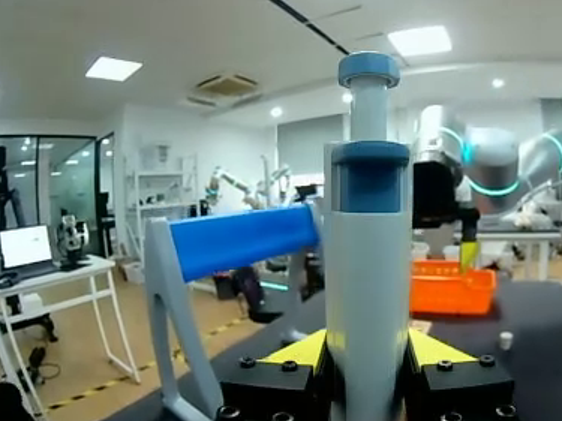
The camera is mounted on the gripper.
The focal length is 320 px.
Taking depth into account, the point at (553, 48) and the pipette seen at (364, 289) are 4.2 m apart.
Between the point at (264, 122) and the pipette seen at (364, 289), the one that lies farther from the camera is the point at (264, 122).
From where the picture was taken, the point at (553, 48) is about 2.3 m away.
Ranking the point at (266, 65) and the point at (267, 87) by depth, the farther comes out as the point at (267, 87).
